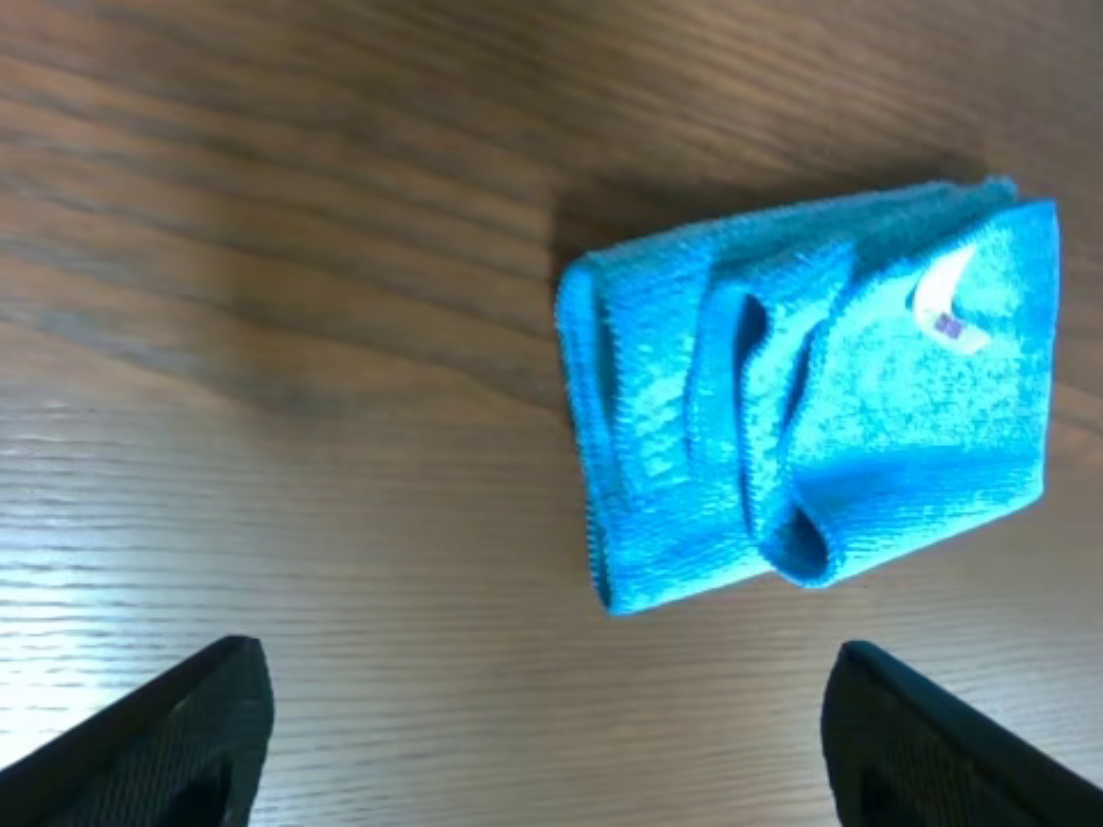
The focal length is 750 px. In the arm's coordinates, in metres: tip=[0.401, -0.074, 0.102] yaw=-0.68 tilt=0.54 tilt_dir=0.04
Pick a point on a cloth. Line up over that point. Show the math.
Cloth: at (807, 343)
Spot straight below the gripper: (362, 499)
Error right in the image ≈ 0.105 m
Error up in the image ≈ 0.042 m
Image right, in the arm's axes = (cos(yaw), sin(yaw)) = (cos(-0.68), sin(-0.68)) = (0.778, -0.629)
Image up, in the arm's axes = (-sin(yaw), cos(yaw)) = (0.629, 0.778)
Move = error right × image right + error up × image up = 0.105 × (0.778, -0.629) + 0.042 × (0.629, 0.778) = (0.108, -0.033) m
Target = tip + move = (0.401, -0.074) + (0.108, -0.033) = (0.509, -0.107) m
Distance to move = √(0.108² + (-0.033)²) = 0.113 m
Lined up before the move (within 0.02 m)? 0.113 ≥ 0.02, so no
